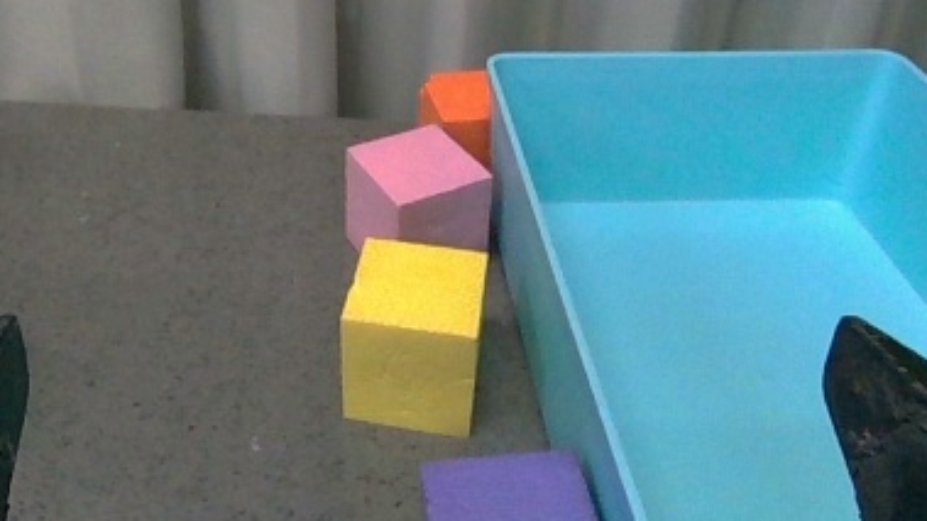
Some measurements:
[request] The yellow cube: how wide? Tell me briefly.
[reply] I'd estimate 5.9 cm.
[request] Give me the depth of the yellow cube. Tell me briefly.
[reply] It's 42.7 cm away.
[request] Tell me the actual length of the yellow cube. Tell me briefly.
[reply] Around 8.3 cm, longest side.
